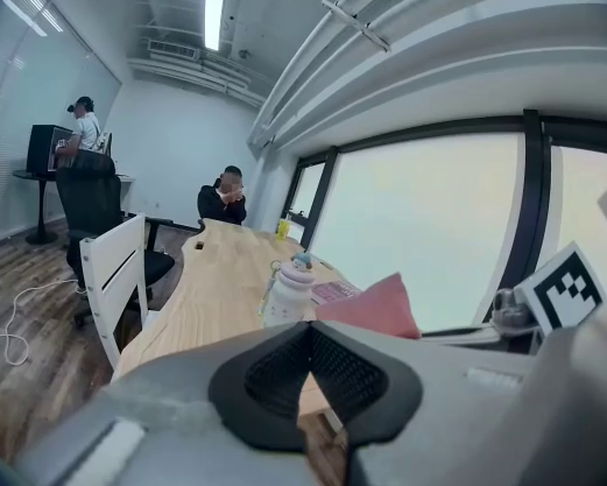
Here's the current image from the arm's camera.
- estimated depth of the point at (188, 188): 286 centimeters
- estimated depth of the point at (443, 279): 79 centimeters
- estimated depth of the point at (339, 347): 8 centimeters
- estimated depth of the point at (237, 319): 36 centimeters
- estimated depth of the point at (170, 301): 33 centimeters
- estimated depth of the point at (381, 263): 115 centimeters
